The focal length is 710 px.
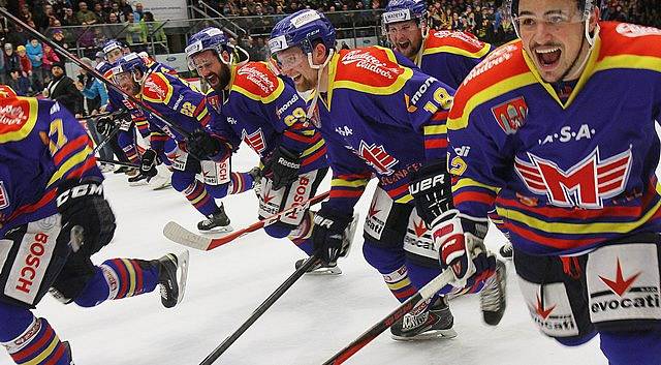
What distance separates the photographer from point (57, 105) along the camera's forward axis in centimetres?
226

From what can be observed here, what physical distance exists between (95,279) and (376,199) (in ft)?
3.57

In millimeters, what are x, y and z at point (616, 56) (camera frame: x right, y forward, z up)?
(569, 1407, 251)

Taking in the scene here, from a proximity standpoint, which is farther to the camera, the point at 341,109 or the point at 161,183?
the point at 161,183

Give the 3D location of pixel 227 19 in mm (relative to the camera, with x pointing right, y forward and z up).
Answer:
(-1706, 11727, 2710)

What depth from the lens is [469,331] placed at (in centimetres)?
269

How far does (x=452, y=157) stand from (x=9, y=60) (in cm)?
792

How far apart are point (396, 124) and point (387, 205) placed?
1.25 ft

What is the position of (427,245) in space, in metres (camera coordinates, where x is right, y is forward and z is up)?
(0.33, 2.43, -0.22)

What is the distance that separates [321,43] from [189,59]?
1521 mm

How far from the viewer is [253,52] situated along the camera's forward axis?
11078 millimetres

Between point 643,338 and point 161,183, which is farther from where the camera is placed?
point 161,183

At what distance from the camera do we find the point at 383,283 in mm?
3404

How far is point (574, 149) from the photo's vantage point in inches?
58.5

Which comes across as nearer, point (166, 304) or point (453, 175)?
point (453, 175)

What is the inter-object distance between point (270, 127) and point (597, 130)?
2318 mm

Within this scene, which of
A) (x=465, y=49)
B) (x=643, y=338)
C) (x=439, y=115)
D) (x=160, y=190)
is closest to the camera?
(x=643, y=338)

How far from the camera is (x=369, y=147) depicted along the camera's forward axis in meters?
2.34

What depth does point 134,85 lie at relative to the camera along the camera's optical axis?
5250mm

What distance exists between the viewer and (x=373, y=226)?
2.57 meters

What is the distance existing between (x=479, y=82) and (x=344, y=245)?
3.83 ft

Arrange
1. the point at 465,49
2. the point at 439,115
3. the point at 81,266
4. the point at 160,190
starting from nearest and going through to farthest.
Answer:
the point at 439,115
the point at 81,266
the point at 465,49
the point at 160,190

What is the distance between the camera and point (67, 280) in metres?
2.55
